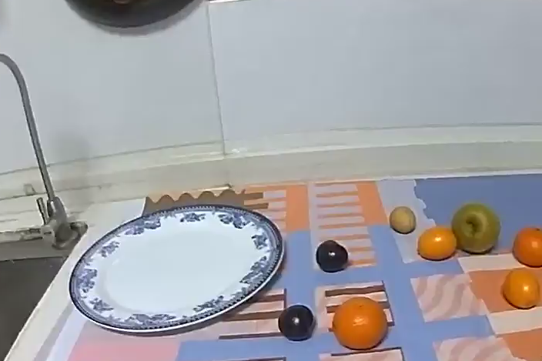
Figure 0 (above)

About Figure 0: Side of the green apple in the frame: right.
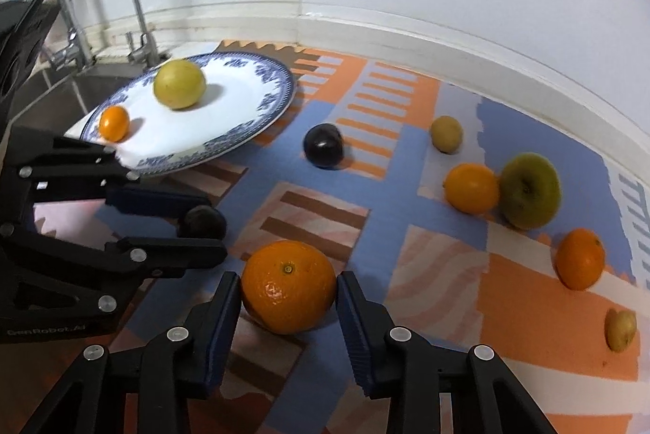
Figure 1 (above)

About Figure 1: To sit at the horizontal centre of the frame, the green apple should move left.
